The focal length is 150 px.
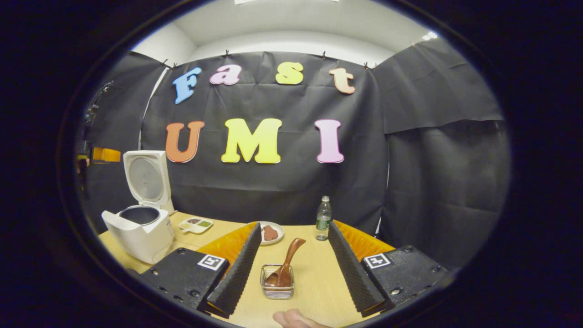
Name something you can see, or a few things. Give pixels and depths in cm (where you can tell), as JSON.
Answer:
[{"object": "wooden spoon", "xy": [288, 260], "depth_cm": 28.1}, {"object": "plastic bottle", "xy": [323, 218], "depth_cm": 54.8}, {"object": "small wire chopstick holder", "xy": [278, 291]}, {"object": "cooker", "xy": [141, 232]}, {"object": "wooden table", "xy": [314, 282]}, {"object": "small divided dish", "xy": [196, 224], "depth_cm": 55.1}]

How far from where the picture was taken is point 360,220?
33.45 inches

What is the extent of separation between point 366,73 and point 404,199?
1.109 meters

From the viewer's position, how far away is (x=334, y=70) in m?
0.845

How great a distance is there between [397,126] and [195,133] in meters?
1.290

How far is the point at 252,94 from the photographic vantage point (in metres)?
0.808

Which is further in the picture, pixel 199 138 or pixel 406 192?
pixel 199 138

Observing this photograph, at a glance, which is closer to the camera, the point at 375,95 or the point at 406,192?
the point at 406,192

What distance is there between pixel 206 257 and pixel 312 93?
1.005 m

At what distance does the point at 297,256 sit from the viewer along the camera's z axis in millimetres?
430

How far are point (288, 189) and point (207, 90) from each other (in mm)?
942

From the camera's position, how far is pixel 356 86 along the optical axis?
0.846 meters

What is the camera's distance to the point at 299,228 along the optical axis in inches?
26.16

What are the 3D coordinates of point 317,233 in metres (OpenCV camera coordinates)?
(0.107, 0.324, 0.561)

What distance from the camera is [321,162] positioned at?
82.1 centimetres

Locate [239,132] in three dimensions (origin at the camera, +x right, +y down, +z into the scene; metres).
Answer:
(-0.316, -0.236, 0.802)

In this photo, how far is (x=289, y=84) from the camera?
83.1cm
